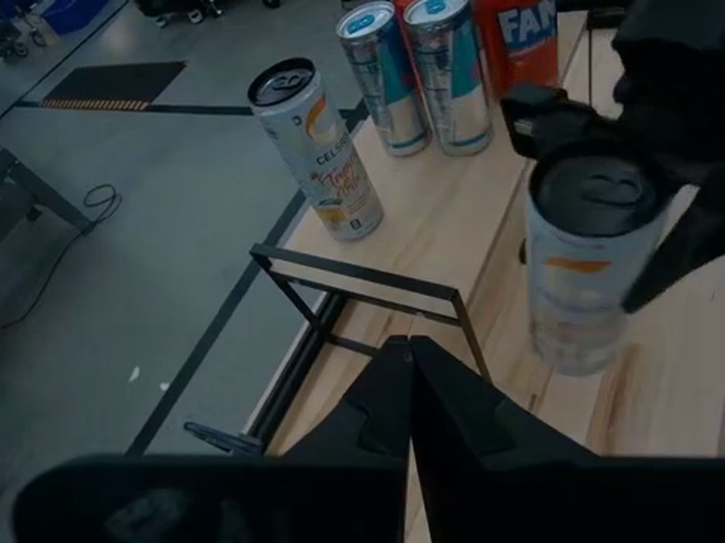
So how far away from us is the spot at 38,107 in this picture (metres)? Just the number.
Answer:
3.79
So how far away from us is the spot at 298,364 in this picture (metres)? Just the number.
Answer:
0.56
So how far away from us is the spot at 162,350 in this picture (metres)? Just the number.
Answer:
1.84
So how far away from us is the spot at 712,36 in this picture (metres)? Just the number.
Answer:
0.20
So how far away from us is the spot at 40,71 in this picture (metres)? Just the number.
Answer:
4.26
